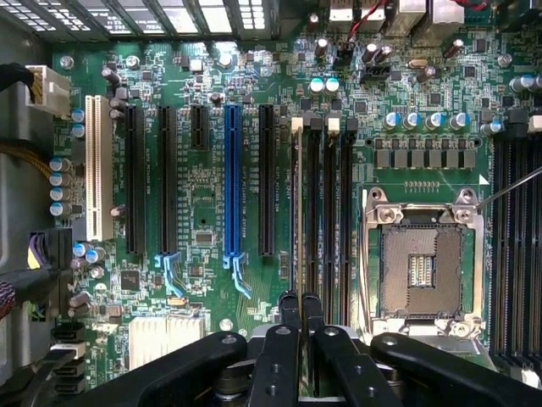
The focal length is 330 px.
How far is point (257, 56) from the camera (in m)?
0.20
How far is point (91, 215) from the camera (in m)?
0.20
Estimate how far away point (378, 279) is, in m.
0.20
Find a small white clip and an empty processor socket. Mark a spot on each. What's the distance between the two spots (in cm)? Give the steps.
Small white clip: at (296, 125), depth ≈ 18.8 cm
Empty processor socket: at (421, 270), depth ≈ 20.4 cm
Difference across the image ≈ 11.5 cm
Depth difference = 20.4 - 18.8 = 1.6 cm
Straight-line distance = √(difference across the image² + depth difference²) = √(11.5² + 1.6²) = 11.6 cm
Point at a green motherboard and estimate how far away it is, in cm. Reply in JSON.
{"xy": [204, 213], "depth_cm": 20.9}
